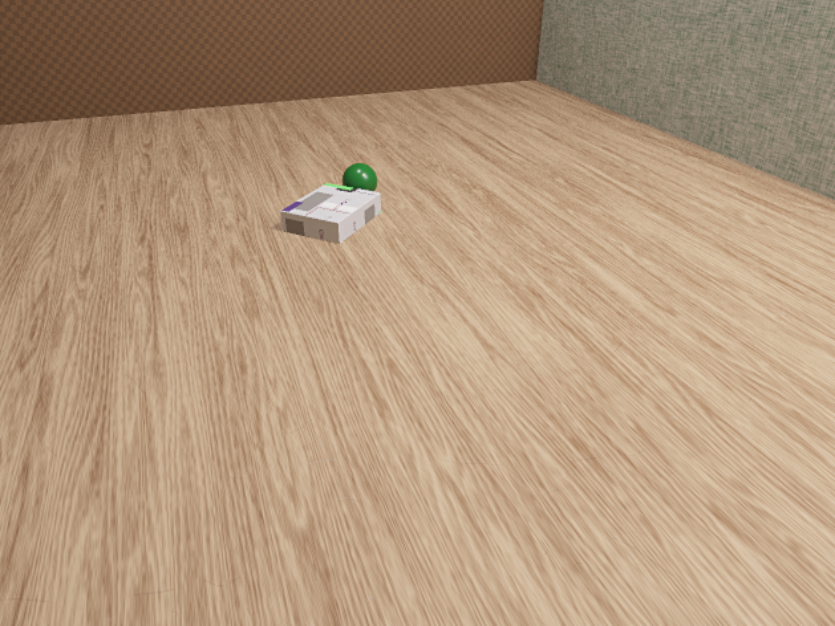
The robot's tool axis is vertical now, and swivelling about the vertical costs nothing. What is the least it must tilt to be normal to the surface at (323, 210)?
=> 0°
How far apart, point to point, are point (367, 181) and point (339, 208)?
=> 80mm
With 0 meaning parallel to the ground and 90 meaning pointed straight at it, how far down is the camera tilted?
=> 32°
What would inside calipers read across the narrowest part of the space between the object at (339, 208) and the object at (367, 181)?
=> 8mm
